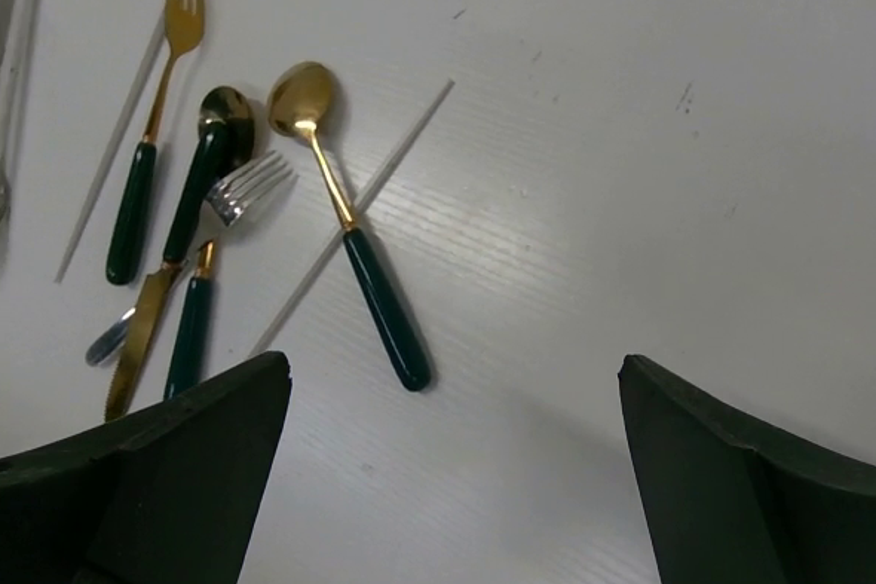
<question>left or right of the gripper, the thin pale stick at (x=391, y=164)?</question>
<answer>The answer is left.</answer>
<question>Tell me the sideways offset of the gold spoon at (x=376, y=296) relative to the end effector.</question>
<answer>4 cm to the left, more or less.</answer>
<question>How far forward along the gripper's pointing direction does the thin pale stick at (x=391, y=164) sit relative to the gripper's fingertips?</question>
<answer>15 cm ahead.</answer>
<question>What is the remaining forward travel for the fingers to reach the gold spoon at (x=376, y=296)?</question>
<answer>Estimated 10 cm.</answer>
